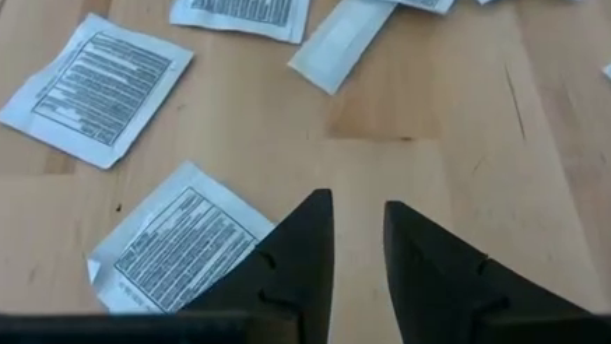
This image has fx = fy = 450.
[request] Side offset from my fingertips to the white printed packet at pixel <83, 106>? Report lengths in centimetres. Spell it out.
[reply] ten centimetres left
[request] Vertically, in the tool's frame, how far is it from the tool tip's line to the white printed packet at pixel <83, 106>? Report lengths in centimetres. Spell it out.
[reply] one centimetre up
